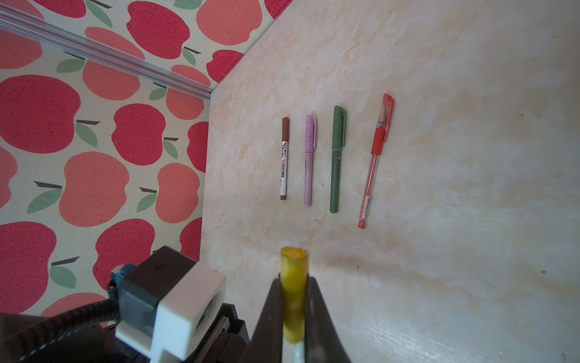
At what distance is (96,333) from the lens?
0.15 metres

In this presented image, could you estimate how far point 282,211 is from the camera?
366 millimetres

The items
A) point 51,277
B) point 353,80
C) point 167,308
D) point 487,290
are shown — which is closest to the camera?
point 167,308

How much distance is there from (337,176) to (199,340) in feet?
0.71

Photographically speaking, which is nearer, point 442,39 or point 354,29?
point 442,39

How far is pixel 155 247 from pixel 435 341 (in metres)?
0.71

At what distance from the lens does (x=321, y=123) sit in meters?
0.32

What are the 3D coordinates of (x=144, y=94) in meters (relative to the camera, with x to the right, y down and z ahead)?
(-0.484, -0.240, 0.661)

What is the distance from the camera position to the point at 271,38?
46.3 centimetres

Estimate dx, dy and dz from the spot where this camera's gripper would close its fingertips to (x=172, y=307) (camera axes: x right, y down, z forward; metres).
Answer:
(-0.058, 0.011, 0.004)

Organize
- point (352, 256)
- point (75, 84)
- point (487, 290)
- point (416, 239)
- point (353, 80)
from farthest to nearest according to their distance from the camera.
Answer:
1. point (75, 84)
2. point (353, 80)
3. point (352, 256)
4. point (416, 239)
5. point (487, 290)

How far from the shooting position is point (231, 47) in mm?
588

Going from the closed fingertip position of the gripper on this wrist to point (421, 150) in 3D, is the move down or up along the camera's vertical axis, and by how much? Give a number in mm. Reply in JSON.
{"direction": "up", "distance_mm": 72}

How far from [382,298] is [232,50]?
0.66 metres

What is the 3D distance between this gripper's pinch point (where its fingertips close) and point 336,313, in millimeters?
217

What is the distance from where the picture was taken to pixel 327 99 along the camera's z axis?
1.036 ft

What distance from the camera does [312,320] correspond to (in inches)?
2.51

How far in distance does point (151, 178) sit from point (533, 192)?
0.80 metres

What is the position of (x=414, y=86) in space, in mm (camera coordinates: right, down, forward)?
(133, -88, 222)

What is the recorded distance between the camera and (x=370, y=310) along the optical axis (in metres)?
0.23

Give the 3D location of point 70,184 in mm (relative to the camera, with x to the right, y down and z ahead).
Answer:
(-572, 28, 521)

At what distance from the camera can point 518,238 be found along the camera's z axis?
0.15 m

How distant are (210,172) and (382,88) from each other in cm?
56.1

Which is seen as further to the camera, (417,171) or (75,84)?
(75,84)

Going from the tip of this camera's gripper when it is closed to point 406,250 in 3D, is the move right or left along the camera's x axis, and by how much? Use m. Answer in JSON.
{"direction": "right", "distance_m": 0.119}

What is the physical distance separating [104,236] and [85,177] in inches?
6.20

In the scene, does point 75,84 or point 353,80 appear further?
point 75,84
